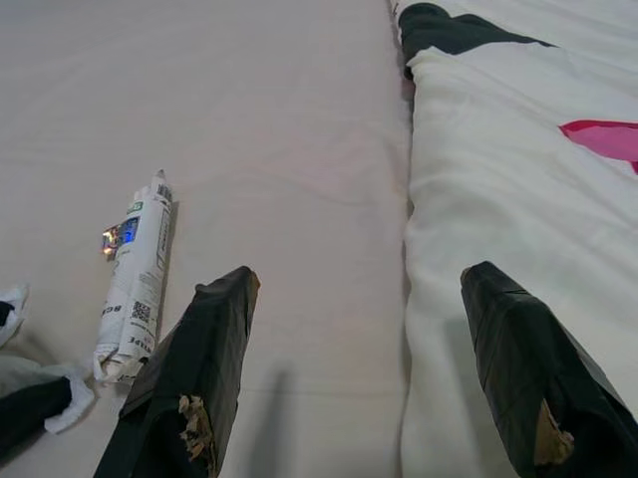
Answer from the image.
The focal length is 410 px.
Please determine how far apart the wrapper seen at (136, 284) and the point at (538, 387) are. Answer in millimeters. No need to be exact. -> Roughly 187 millimetres.
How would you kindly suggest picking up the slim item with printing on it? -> Gently, around its middle
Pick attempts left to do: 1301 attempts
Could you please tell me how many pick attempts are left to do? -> There are 1301 attempts left to do.
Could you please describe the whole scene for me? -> Two dark, tape-covered gripper fingers reach in from the bottom over pale fabric. A slim white packet with printing is on the left, near a soft-looking black and white item at the edge. On the right is a white cloth with dark and pink patches.
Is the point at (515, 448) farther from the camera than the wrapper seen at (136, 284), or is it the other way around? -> The wrapper seen at (136, 284).
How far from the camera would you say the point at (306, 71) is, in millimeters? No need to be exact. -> Roughly 401 millimetres.
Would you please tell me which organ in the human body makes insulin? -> The pancreas
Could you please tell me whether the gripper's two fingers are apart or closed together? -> Wide apart
